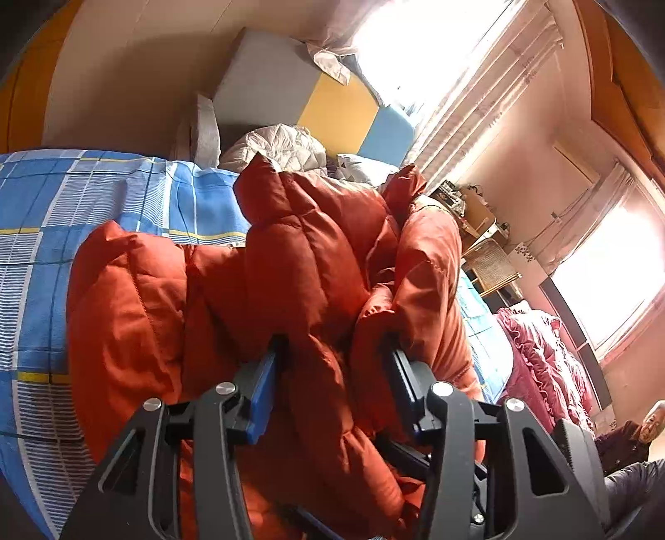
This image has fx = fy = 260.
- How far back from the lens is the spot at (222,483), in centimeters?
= 4
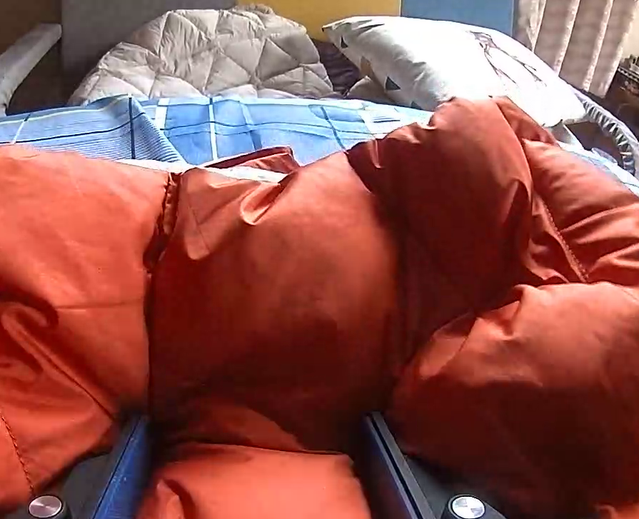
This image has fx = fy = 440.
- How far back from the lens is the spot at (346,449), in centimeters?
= 11
